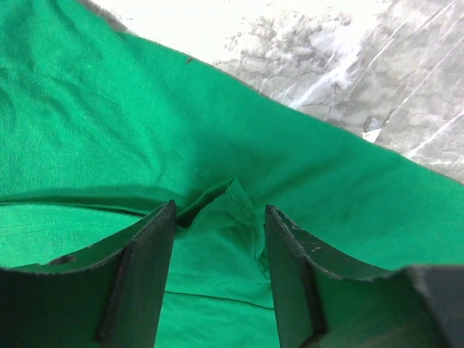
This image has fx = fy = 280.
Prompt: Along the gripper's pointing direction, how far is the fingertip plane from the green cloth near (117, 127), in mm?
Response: 44 mm

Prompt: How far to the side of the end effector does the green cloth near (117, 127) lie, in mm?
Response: left by 61 mm

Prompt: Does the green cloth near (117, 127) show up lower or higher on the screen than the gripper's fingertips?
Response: higher

